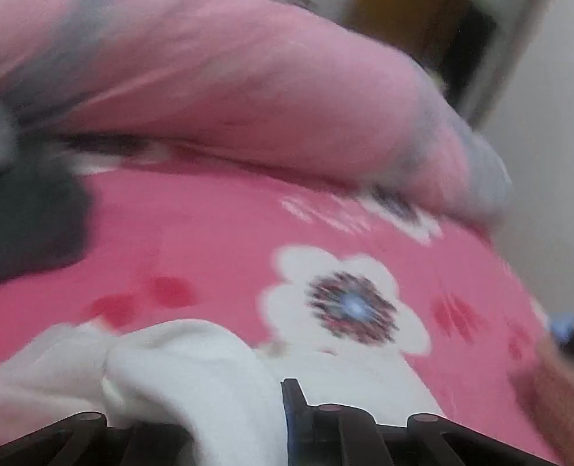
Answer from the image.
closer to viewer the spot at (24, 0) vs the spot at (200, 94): the spot at (24, 0)
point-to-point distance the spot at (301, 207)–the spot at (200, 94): 21.7 centimeters
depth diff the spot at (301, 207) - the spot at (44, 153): 25.8 centimeters
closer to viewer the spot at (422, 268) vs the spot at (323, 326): the spot at (323, 326)
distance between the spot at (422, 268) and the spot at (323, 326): 28.6 centimeters
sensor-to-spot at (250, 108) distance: 59.2 centimeters
